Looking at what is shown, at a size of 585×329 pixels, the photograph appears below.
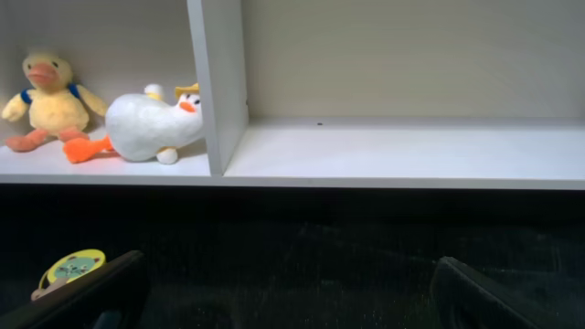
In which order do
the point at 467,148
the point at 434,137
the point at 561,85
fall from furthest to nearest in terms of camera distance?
the point at 561,85, the point at 434,137, the point at 467,148

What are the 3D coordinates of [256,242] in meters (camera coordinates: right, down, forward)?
(-0.040, 0.087, 0.346)

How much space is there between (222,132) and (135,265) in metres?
0.24

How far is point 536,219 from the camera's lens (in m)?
0.37

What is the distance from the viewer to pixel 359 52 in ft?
1.40

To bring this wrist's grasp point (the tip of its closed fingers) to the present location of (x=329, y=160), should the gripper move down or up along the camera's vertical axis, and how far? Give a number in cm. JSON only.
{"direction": "up", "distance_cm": 3.9}

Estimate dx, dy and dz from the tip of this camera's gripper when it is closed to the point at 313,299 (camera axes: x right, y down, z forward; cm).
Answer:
(2.0, 9.2, 17.8)

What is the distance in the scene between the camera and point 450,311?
3.38 inches

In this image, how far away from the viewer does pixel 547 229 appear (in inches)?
13.81

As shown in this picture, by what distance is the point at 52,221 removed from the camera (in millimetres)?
392

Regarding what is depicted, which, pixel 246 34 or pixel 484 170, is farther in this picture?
pixel 246 34

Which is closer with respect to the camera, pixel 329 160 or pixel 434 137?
pixel 329 160

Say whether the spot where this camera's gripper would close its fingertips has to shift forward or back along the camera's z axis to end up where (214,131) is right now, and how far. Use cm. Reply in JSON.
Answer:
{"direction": "forward", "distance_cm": 19.7}

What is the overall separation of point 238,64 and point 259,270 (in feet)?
0.84

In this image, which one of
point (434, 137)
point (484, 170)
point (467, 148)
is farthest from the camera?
point (434, 137)

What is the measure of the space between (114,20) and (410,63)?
41.5 cm

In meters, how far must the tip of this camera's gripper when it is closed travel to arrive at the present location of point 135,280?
0.05

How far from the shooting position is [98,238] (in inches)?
14.22

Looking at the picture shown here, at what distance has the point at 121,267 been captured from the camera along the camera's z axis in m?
0.08

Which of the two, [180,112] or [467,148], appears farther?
[467,148]

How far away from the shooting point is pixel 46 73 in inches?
14.76

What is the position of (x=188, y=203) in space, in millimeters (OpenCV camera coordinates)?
(-143, 50, 418)

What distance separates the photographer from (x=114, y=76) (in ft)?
1.43

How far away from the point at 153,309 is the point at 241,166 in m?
0.16

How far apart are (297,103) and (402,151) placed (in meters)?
0.18

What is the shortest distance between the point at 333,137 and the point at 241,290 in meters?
0.22

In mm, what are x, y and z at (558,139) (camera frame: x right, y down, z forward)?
(352, -37, 391)
